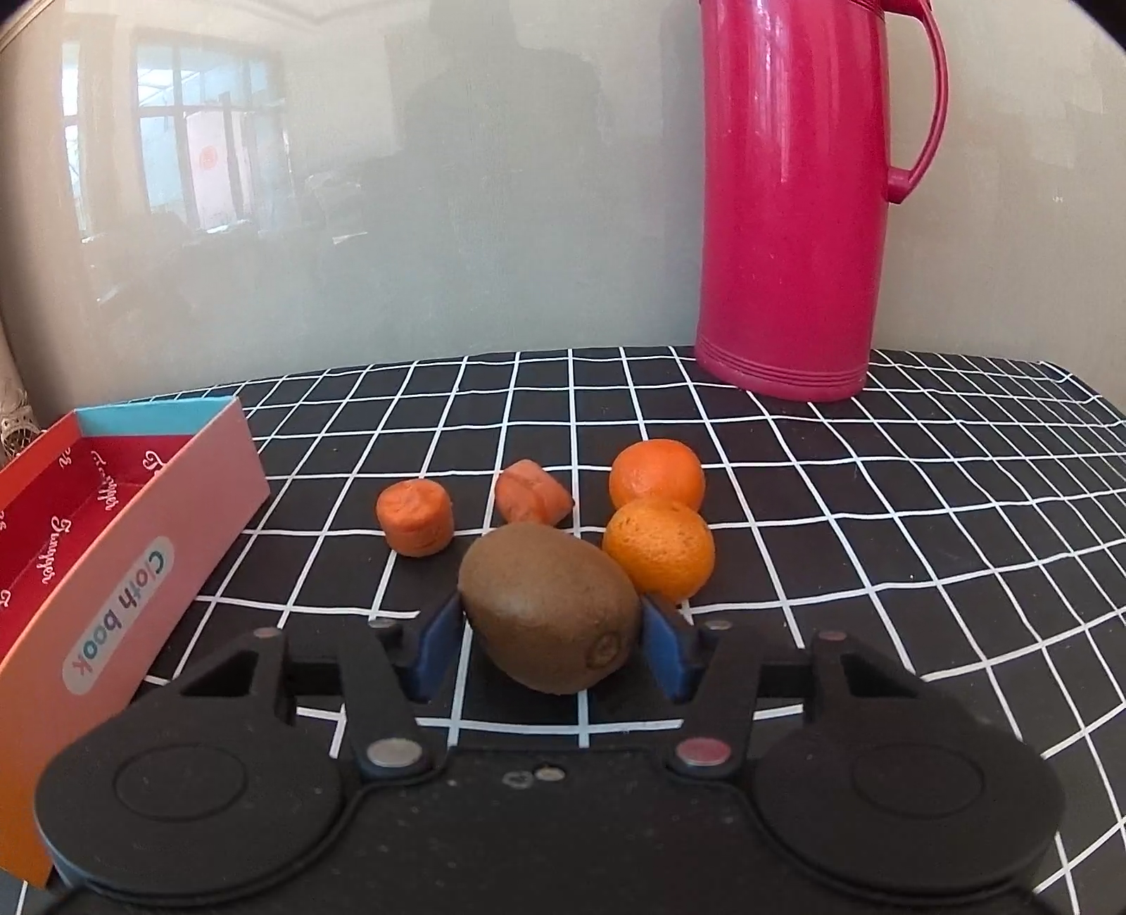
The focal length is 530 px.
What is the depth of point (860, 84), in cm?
20.3
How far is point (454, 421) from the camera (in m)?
0.31
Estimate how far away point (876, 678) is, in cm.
7.2
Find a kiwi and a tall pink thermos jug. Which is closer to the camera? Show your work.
Kiwi: pixel (553, 608), depth ≈ 11.8 cm
Tall pink thermos jug: pixel (803, 182), depth ≈ 24.9 cm
Compare the depths: 11.8 < 24.9
Closer to the camera: kiwi
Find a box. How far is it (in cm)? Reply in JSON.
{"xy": [138, 528], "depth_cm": 15.3}
